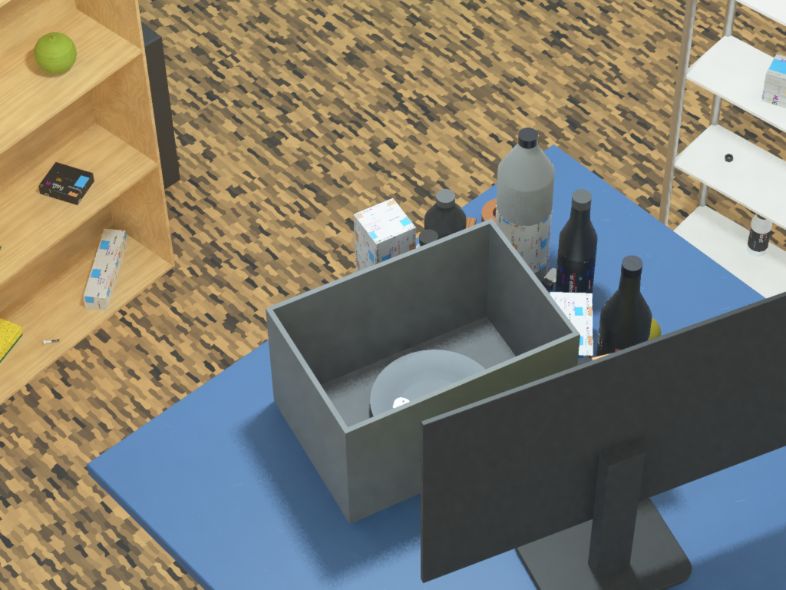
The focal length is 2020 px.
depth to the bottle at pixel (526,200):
3.1 m
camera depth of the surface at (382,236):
3.1 m
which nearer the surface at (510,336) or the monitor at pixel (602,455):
the monitor at pixel (602,455)
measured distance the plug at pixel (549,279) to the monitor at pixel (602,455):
0.6 m
